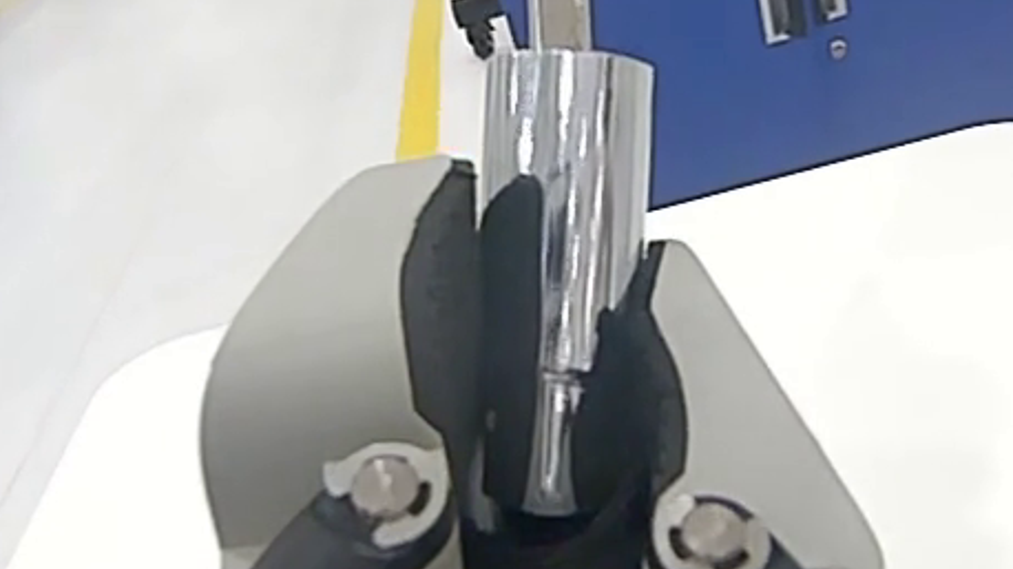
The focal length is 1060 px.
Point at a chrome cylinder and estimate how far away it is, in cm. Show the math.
Position in the image: (567, 118)
Edges: (546, 513), (572, 48)
Size in pixels = √((572 - 546)² + (513 - 48)²) = 466 px
Physical size ≈ 5.0 cm
Depth = focal length · physical size / size in pixels = 1060 · 5.0 / 466 = 11.4 cm
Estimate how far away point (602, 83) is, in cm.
11.8
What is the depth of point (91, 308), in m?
2.16
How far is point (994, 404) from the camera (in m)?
0.44
